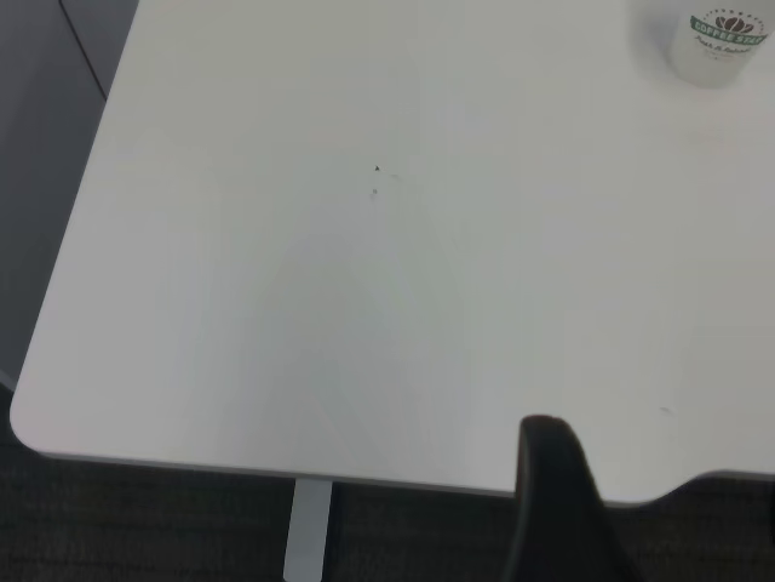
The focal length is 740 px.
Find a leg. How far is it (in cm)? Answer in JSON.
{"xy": [308, 529], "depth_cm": 122.5}
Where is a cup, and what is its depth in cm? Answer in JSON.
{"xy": [722, 43], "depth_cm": 55.8}
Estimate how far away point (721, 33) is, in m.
0.551
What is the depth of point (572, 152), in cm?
57.1
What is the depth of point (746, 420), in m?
0.482
